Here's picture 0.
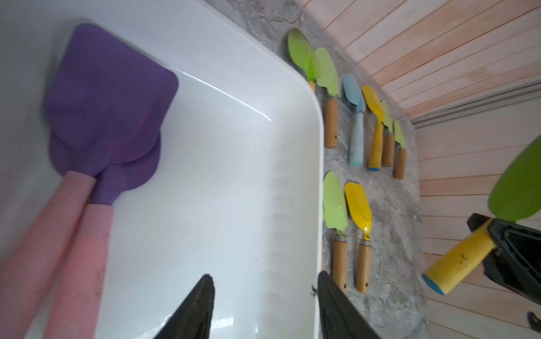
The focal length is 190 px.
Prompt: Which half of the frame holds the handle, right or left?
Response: left

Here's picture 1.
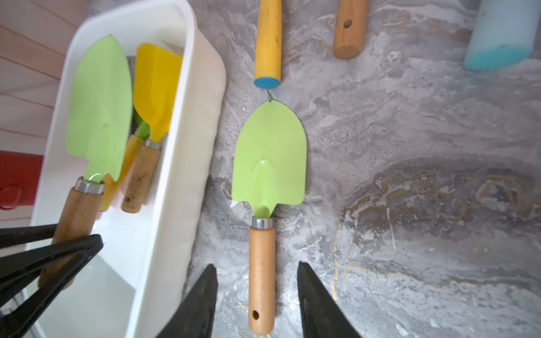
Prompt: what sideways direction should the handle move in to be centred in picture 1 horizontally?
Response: left

